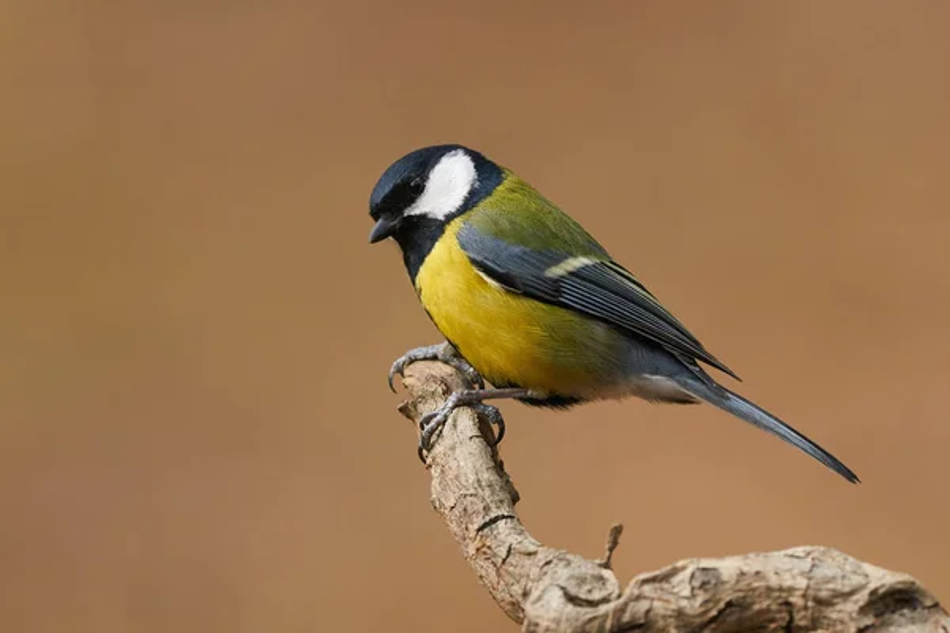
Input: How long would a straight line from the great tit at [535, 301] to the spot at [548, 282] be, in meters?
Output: 0.005 meters
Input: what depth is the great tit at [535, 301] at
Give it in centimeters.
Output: 38.0 centimeters
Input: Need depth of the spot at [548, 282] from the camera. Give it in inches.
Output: 15.0 inches
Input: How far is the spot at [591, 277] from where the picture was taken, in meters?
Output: 0.387 meters
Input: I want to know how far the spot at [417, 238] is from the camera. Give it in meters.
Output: 0.386 meters
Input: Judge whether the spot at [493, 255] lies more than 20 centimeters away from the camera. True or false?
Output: True
